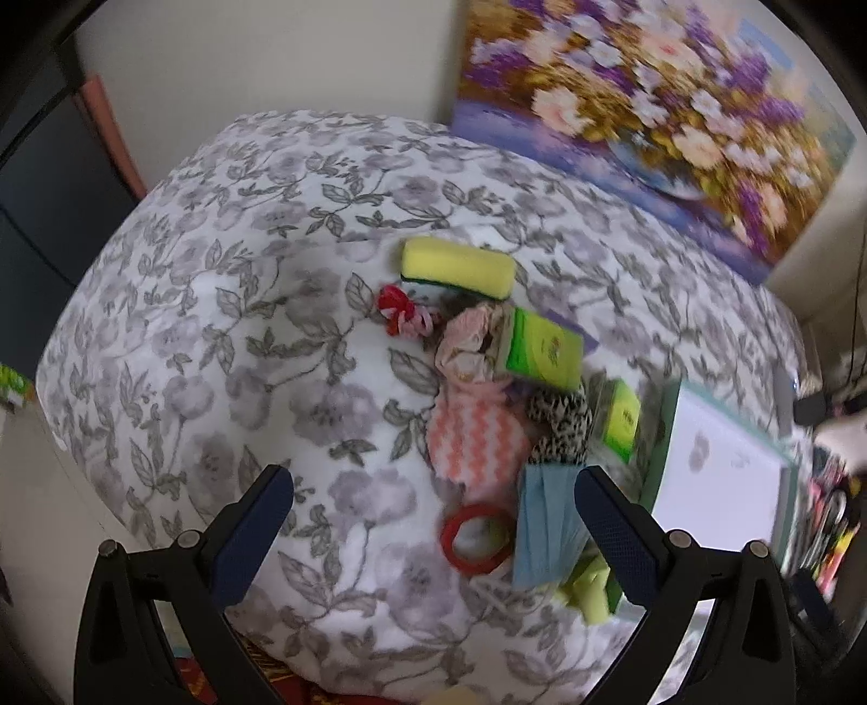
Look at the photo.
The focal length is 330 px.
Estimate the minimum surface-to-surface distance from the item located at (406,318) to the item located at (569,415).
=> approx. 0.096 m
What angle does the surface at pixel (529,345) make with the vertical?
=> approx. 73°
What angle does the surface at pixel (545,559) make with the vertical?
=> approx. 87°
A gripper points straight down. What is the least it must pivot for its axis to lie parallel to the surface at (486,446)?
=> approx. 71°
